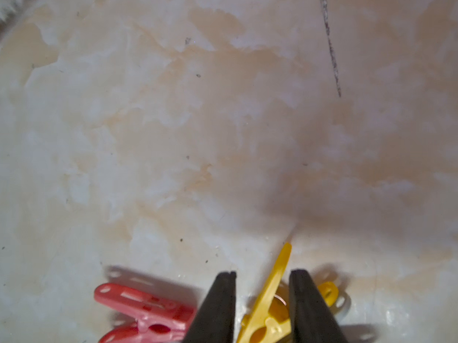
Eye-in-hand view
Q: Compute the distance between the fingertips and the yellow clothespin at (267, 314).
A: The gap is 3.1 centimetres.
